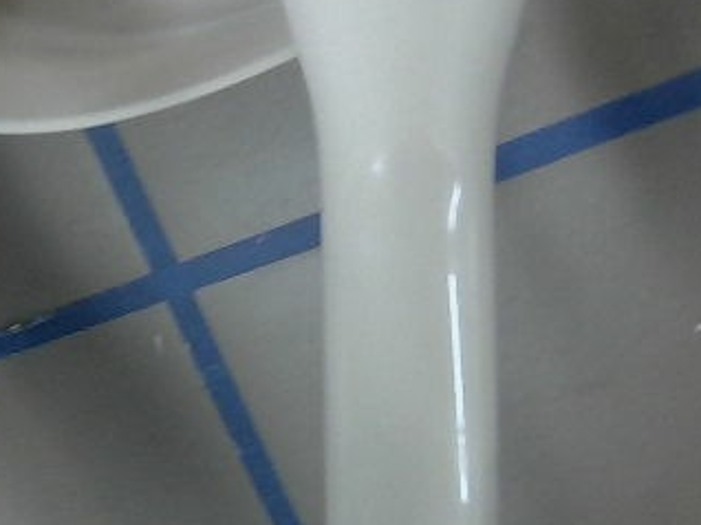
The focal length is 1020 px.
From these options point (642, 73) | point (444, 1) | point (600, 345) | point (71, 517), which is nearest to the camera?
point (444, 1)

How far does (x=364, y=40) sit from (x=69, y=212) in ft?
0.68

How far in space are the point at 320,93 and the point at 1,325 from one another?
23.2 centimetres

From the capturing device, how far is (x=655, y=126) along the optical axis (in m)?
0.27

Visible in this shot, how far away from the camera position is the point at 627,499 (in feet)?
1.04

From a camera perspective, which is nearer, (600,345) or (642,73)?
(642,73)

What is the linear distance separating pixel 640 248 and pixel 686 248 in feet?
0.04

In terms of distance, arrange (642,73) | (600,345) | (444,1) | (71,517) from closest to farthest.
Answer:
(444,1) < (642,73) < (600,345) < (71,517)

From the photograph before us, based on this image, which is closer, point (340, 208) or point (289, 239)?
point (340, 208)

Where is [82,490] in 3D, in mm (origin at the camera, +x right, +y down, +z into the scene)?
(-92, 79, 352)

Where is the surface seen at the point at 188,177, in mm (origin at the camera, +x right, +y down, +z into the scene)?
(-48, -25, 303)

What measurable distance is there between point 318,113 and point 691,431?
21.1cm

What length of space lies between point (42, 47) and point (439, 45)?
0.624 ft

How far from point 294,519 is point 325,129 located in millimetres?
232

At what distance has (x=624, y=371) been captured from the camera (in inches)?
11.84

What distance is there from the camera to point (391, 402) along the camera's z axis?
5.21 inches

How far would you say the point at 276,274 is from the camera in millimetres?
309

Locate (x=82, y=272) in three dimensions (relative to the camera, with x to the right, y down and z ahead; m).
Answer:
(-0.084, 0.003, 0.320)

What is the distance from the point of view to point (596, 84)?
0.893ft

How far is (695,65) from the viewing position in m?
0.27

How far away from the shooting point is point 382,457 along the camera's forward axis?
0.13m

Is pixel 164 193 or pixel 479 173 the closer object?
pixel 479 173

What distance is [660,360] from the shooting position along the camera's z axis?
29.8 cm
